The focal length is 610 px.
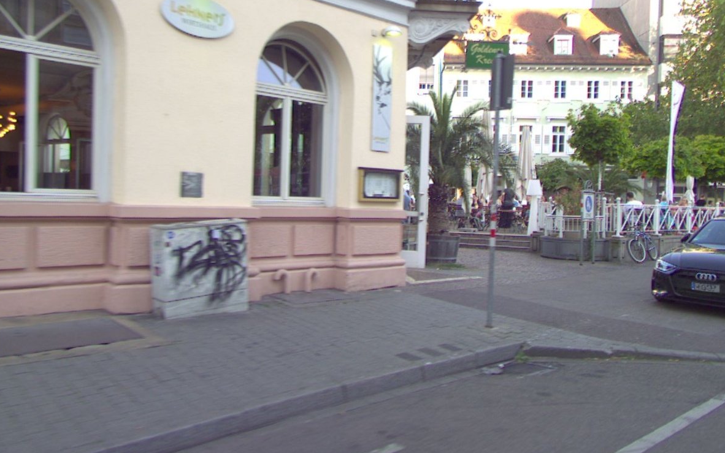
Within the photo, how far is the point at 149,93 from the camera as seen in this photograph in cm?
696

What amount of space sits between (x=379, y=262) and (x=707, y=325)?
442 cm

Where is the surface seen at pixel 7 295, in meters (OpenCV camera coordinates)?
(-3.73, 0.70, 6.16)

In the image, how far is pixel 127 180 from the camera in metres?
6.80

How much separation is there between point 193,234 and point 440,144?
8159 mm

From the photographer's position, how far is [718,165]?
23301mm

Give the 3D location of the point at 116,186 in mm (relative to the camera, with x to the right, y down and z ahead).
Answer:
(-2898, -449, 6948)

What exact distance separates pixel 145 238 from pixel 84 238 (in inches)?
26.6

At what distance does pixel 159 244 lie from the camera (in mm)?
6866

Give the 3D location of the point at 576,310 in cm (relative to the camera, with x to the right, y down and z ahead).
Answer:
(292, 111, 866)

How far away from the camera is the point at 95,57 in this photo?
693 centimetres

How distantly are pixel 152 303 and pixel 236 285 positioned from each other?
101 cm

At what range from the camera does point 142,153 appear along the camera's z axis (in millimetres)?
6910

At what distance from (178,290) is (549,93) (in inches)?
1717

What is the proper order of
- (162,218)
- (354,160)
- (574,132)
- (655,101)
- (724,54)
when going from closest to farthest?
(162,218), (354,160), (574,132), (724,54), (655,101)

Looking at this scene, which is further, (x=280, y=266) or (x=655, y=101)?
(x=655, y=101)

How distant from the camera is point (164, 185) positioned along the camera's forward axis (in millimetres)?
7102

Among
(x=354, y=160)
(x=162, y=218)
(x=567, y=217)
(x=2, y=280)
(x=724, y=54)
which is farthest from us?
(x=724, y=54)

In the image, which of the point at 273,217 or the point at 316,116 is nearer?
the point at 273,217

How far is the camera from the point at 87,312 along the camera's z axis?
652 cm

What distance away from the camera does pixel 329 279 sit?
931 cm

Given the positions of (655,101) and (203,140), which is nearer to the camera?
(203,140)

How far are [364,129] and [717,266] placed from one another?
5314mm
